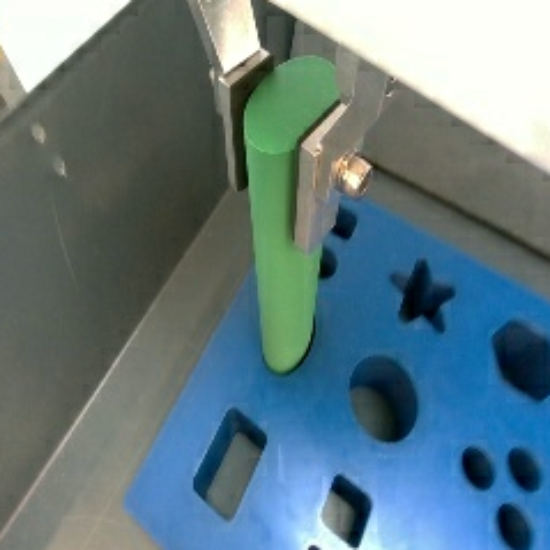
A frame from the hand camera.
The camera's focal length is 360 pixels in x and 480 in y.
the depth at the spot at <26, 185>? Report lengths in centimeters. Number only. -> 20.8
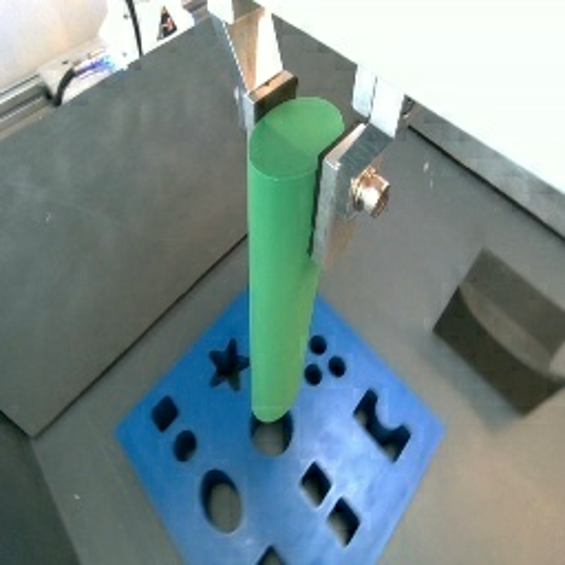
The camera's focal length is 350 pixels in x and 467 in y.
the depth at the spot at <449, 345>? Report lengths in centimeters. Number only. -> 42.6
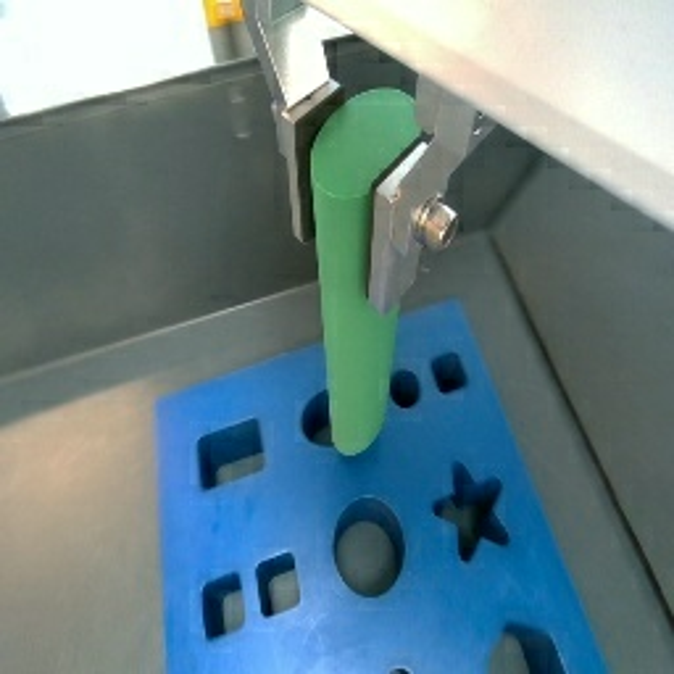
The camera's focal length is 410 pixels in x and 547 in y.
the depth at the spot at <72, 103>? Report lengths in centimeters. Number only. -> 26.9
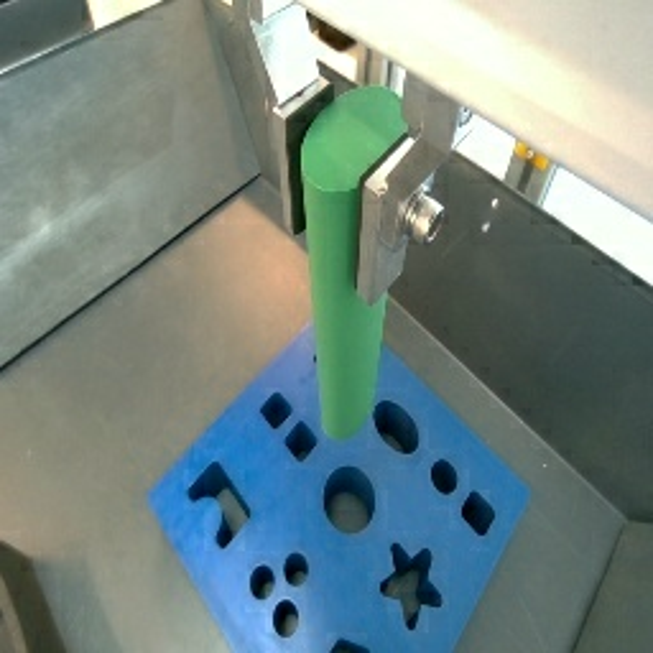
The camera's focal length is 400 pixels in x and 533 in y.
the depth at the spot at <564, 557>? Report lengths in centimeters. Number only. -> 35.7
